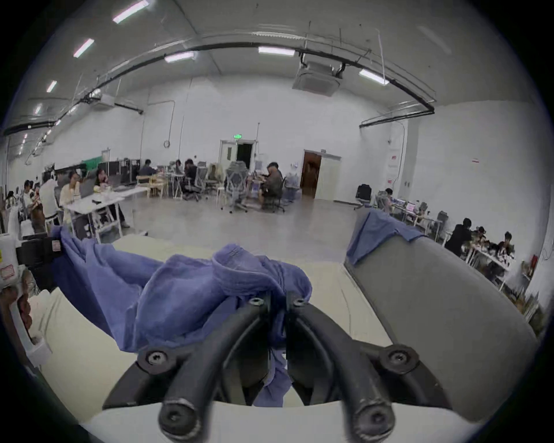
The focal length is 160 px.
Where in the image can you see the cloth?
(192, 285)

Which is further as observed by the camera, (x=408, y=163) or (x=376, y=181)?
(x=376, y=181)

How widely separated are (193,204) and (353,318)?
172.22 inches

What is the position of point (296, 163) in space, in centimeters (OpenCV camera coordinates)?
(81.5, -246.1, 665.1)

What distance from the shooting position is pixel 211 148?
6.269 meters

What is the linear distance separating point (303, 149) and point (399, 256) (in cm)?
664.0

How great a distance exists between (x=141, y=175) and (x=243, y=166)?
366.7 cm

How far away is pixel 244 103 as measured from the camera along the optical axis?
567.6cm

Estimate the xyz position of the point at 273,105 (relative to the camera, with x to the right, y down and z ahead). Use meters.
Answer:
(-0.125, -4.880, 5.757)

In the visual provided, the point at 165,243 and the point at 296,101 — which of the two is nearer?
the point at 165,243

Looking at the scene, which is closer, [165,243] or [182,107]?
[165,243]

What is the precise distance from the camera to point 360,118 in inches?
231.77

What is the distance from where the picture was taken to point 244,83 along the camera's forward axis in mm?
5336

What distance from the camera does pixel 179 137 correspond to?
5.948m

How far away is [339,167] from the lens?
6739 mm

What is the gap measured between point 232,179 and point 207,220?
106.4 cm

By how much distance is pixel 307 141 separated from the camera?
6333 millimetres

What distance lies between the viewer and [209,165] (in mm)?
5399
